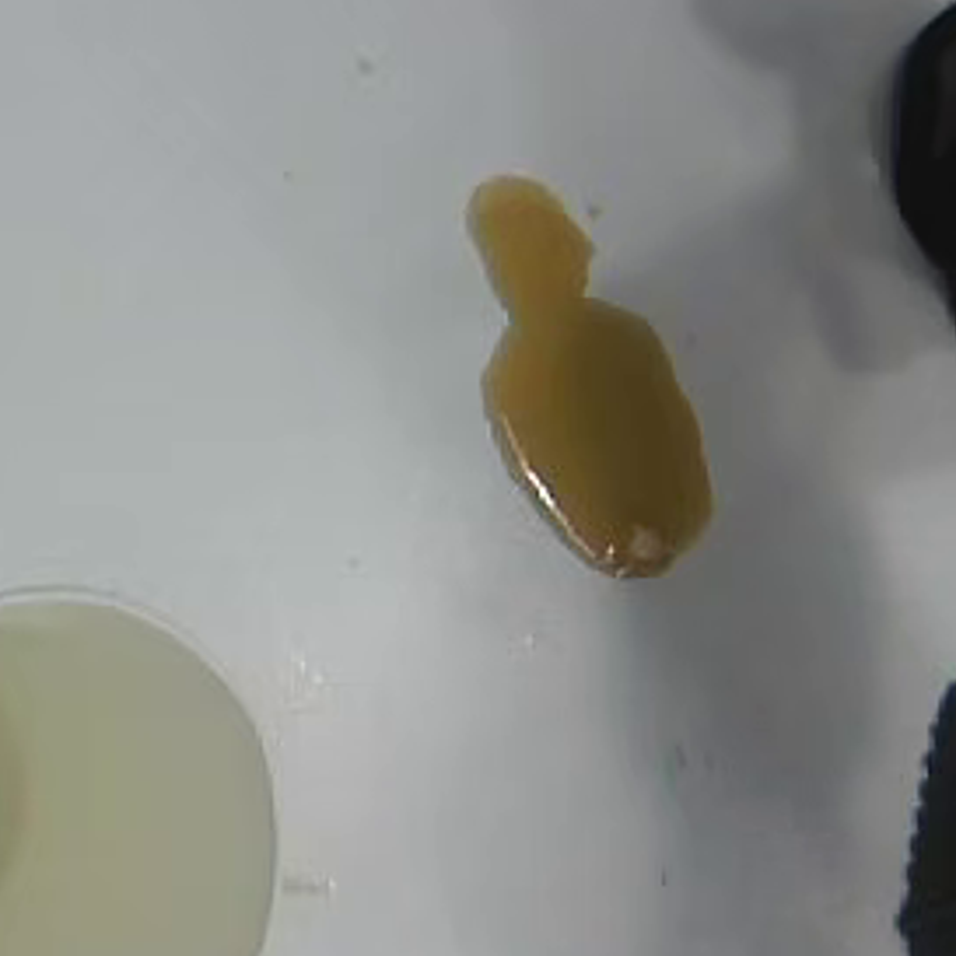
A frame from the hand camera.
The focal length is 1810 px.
Measure the stain @ 600,435 for me, longest side. In mm, please. ~90 mm
Give the depth of the stain @ 600,435 relative to the camera. In mm, please. ~373 mm
